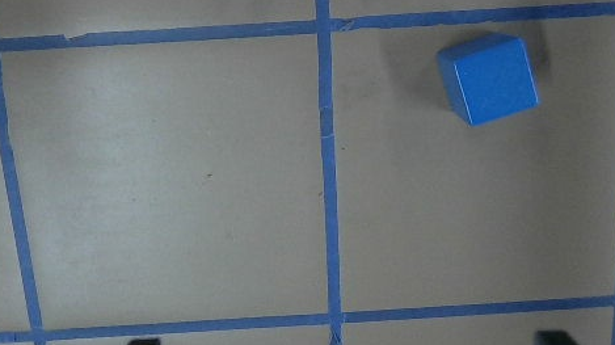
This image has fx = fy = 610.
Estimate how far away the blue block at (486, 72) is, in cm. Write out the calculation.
Real size: about 5.8 cm
Edge pixels: (476, 39), (501, 117)
Apparent size = sqrt((501 - 476)^2 + (117 - 39)^2) = 82 px
Distance from the camera = focal length * real size / apparent size = 610 * 5.8 / 82 = 43.1 cm
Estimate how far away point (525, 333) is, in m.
0.52
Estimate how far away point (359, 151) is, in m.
0.47
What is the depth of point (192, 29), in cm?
45.0
